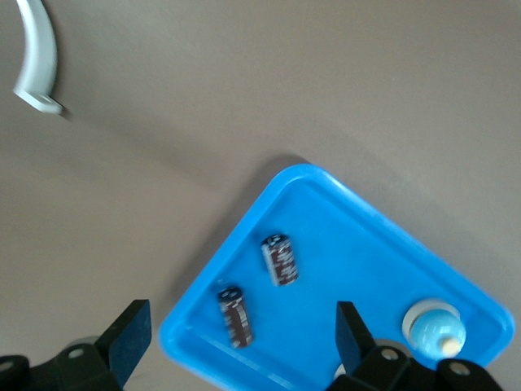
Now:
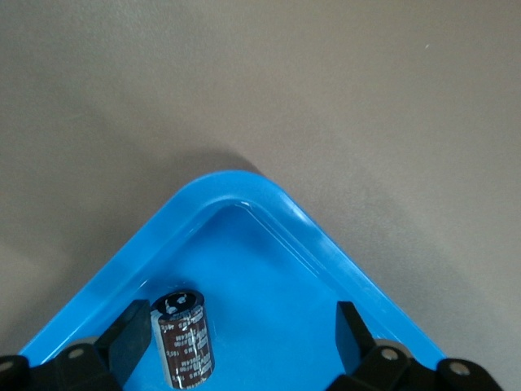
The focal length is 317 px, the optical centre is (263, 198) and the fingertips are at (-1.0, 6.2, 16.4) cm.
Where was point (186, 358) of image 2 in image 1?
[284, 267]
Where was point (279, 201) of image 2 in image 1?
[323, 176]
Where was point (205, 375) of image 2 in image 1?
[294, 277]
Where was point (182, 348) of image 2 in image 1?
[281, 262]
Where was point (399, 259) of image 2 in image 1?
[398, 201]
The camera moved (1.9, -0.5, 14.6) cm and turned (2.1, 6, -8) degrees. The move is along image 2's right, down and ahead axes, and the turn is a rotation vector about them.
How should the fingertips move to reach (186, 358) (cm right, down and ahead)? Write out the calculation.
Same point in image 1: (284, 267)
Lens distortion: small
Corrected for the turn = (284, 267) rotated by (-2.1, -6, 8) degrees = (240, 279)
Parallax in y = 279 − 358 = -79 px
Pixels from centre = 279 − 198 = 81 px
Depth = (focal length × move down − pixels from centre × move ahead) ÷ parallax = (317 × (-0.5) − 81 × 14.6) ÷ (-79) = (-158.5 − 1182.6) ÷ (-79) = -1341.1 ÷ (-79) = 17.0 cm
Right of the camera = (x − centre x) × depth ÷ focal length = (186 − 263) × 17.0 ÷ 317 = -4.1 cm
Down from the camera = (y − centre y) × depth ÷ focal length = (358 − 198) × 17.0 ÷ 317 = 8.6 cm
From the fingertips = (right, down, depth) − fingertips = (-4.1, 8.6, 17.0) − (-1.0, 6.2, 16.4) = (-3.1, 2.4, 0.6) cm
Between the fingers? no
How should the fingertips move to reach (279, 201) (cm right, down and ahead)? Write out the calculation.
Same point in image 1: (323, 176)
Lens distortion: small, but the point shifts too little to triangulate reliably
Depth by eye ≈ 14.8 cm
Right of the camera = (x − centre x) × depth ÷ focal length = (279 − 263) × 14.8 ÷ 317 = 0.7 cm
Down from the camera = (y − centre y) × depth ÷ focal length = (201 − 198) × 14.8 ÷ 317 = 0.1 cm
From the fingertips = (right, down, depth) − fingertips = (0.7, 0.1, 14.8) − (-1.0, 6.2, 16.4) = (1.7, -6.1, -1.6) cm
Between the fingers? no
